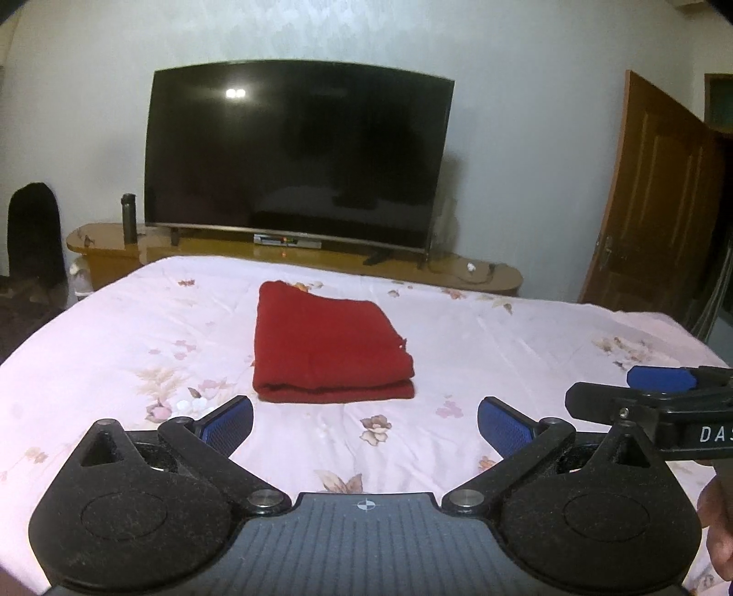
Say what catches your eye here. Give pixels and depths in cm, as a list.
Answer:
- dark flask [128,218]: 109.9 cm
- brown wooden door [651,216]: 129.8 cm
- low wooden stand [477,275]: 132.7 cm
- red garment [328,344]: 51.2 cm
- large dark television [298,161]: 114.4 cm
- pink floral bedsheet [527,349]: 65.8 cm

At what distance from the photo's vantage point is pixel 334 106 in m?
1.052

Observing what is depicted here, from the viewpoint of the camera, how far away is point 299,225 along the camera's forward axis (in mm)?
1256

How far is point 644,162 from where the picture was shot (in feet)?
3.864

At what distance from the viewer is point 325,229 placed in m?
1.266

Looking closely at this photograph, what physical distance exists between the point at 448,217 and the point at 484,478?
1412 millimetres

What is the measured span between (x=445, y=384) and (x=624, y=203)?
155.0cm

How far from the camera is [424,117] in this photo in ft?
3.516

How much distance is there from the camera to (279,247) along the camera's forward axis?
1.289 m

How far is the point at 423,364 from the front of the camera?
0.551m

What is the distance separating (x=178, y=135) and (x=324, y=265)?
0.801 metres

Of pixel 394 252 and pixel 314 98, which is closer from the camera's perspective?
pixel 314 98

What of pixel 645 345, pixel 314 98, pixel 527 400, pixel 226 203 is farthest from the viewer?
pixel 226 203

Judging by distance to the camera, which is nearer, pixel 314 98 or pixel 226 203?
pixel 314 98

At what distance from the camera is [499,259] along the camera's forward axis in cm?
158.1

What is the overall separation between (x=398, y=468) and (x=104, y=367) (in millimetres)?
423

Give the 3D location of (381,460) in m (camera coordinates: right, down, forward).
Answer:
(0.016, 0.159, 0.360)

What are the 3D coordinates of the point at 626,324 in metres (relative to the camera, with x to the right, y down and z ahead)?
(0.844, 0.025, 0.895)
